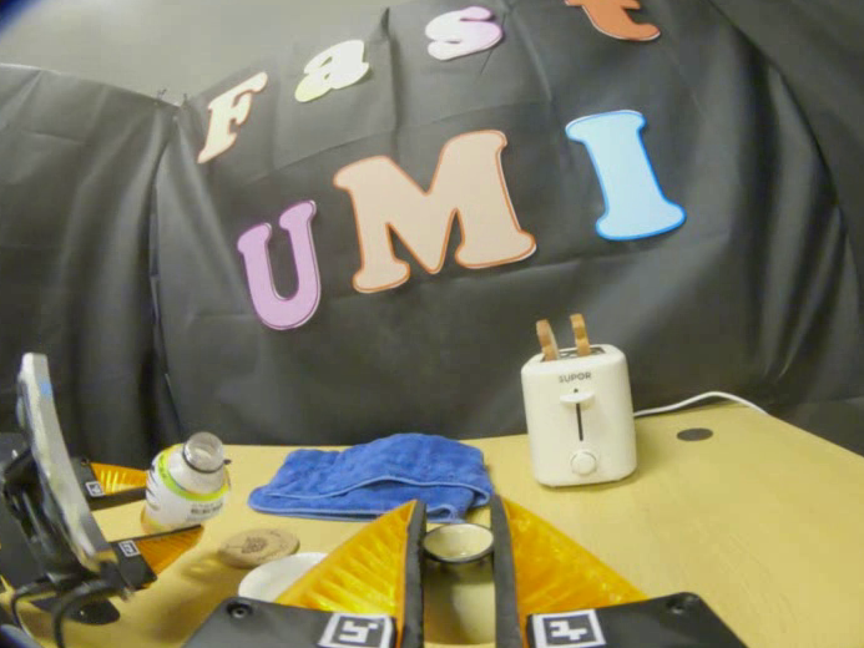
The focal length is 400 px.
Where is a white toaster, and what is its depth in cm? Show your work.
Pixel: (579, 415)
Opposite edges: (522, 407), (631, 394)
Span in the image = √((631 - 522)² + (407 - 394)²) = 110 px
Physical span ≈ 12.2 cm
Depth = focal length · physical span / span in the image = 400 · 12.2 / 110 = 44.4 cm
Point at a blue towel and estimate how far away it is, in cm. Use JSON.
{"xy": [372, 475], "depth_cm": 44.7}
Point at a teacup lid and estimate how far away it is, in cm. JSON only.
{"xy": [459, 542], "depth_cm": 11.5}
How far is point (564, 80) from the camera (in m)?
0.67
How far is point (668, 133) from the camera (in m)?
0.58
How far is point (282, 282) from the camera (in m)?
0.87
